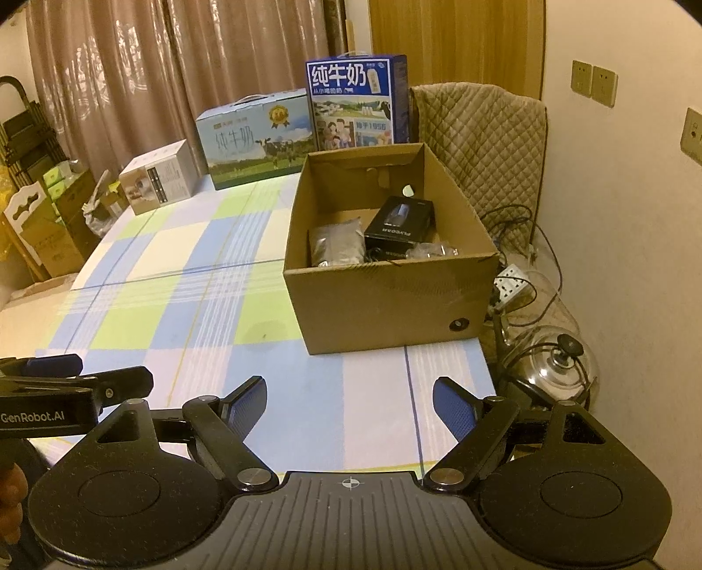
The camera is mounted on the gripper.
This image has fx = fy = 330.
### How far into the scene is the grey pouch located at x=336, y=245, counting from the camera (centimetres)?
approx. 44.6 centimetres

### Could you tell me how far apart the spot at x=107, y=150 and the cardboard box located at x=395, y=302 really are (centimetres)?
approx. 199.3 centimetres

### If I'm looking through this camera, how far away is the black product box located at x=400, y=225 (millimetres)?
approx. 485 millimetres

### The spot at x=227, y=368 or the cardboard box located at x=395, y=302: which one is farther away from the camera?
the spot at x=227, y=368

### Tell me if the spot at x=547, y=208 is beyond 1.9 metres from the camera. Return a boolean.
false

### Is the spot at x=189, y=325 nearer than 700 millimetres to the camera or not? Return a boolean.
true

